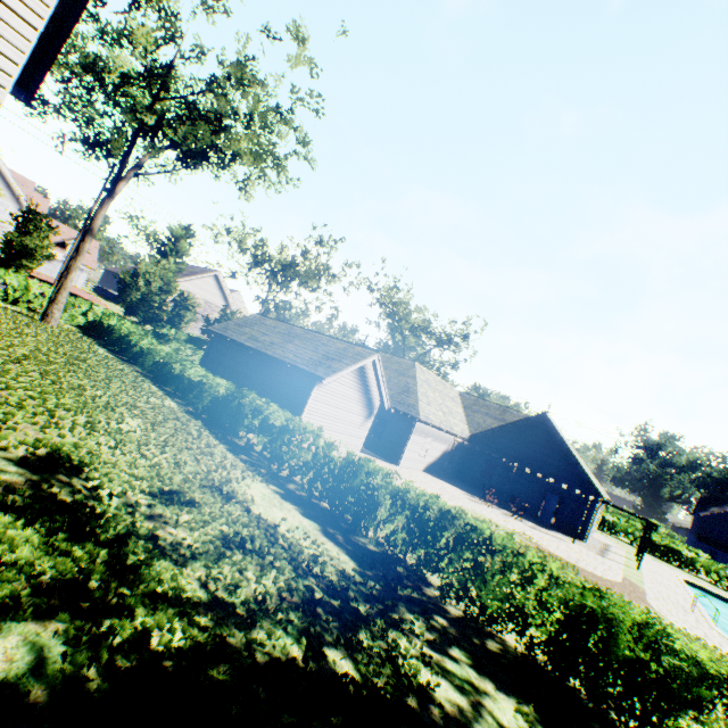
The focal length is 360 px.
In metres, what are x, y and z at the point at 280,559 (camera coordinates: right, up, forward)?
(-1.35, -3.15, 5.88)

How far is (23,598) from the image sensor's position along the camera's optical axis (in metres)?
2.92

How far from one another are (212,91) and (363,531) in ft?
81.3

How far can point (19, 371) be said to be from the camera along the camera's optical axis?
7.87 m

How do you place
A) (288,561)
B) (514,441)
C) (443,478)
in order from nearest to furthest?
(288,561) < (443,478) < (514,441)

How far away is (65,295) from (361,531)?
74.4 ft

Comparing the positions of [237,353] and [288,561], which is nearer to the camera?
[288,561]

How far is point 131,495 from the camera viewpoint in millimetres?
5629

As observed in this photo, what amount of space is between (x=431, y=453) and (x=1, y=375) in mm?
24240

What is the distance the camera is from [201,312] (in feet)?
169

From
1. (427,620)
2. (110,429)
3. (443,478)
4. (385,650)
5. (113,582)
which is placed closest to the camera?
(113,582)

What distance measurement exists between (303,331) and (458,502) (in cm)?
1330

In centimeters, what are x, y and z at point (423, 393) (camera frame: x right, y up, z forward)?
(462, -224, 2814)

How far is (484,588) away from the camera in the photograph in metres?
7.38

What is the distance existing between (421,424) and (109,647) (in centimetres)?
2280

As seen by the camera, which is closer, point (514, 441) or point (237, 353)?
point (237, 353)

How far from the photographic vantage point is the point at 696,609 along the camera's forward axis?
62.2ft

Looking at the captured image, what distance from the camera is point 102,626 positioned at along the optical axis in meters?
2.98

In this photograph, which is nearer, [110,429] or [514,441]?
[110,429]

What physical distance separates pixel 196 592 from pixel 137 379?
43.2ft

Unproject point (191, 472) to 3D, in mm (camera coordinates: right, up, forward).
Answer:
(-3660, -2307, 7730)

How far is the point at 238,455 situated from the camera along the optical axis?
37.9 feet

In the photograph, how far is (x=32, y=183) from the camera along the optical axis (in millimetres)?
46375
